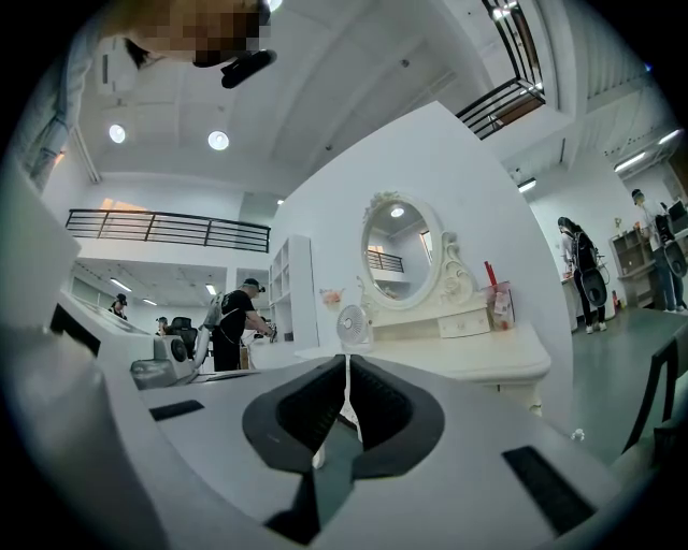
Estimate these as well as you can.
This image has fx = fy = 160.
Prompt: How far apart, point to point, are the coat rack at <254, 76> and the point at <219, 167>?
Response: There isn't a coat rack in this view.

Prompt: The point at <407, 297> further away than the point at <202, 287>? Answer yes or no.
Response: no

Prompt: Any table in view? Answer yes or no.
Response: yes

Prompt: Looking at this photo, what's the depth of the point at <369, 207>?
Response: 0.98 m

